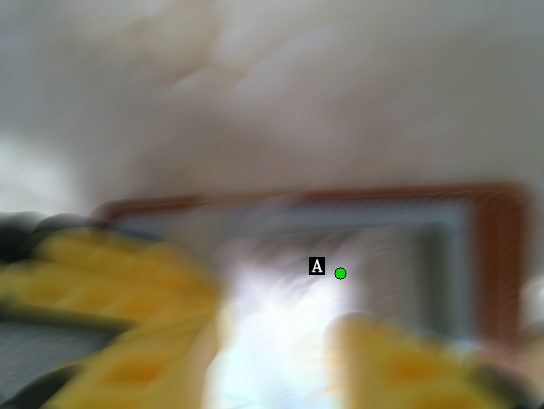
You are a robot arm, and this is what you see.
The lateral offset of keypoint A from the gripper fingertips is 1.9 cm to the right.
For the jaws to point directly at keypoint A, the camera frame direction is up.
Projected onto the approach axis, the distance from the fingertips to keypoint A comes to 1.1 cm.
